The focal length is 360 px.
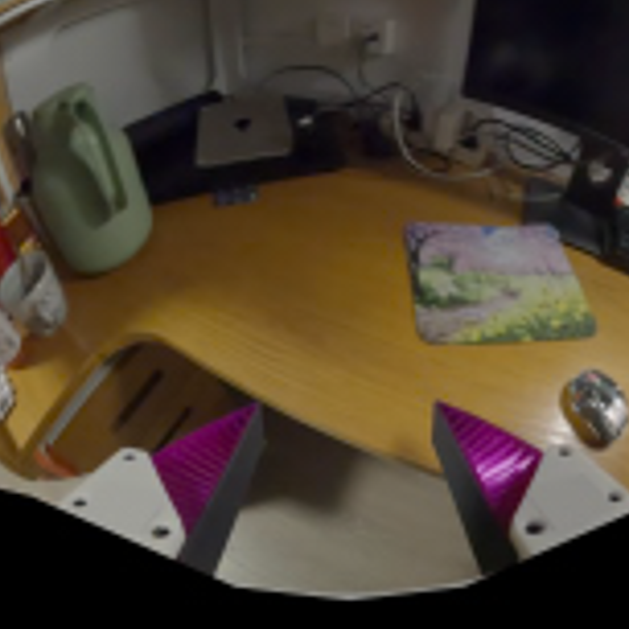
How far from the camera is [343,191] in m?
0.581

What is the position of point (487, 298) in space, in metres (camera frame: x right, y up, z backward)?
(0.223, 0.018, -0.429)

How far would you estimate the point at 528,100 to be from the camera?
37.4cm

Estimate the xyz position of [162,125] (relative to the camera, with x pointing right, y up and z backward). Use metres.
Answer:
(-0.321, 0.370, -0.610)

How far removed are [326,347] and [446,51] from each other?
2.152 ft

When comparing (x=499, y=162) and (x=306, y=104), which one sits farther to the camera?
(x=306, y=104)

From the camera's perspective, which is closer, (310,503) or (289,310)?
(289,310)

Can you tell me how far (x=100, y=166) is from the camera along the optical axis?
321 mm

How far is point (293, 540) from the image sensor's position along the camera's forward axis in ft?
3.056

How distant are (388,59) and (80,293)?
77.0 cm

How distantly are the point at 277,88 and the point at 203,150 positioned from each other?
1.291ft

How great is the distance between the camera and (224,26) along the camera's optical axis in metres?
0.681

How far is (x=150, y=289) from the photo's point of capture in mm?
465

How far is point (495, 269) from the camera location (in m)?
0.459

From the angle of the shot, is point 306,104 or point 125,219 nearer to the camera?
point 125,219

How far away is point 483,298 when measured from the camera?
430 millimetres

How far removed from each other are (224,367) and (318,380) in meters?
0.106

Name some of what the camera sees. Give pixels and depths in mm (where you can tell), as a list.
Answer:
- pale green jug-like container (84, 178): 346 mm
- large dark monitor (622, 43)
- small silver-grey computer mouse (598, 409): 293 mm
- light wooden desk (281, 277): 468 mm
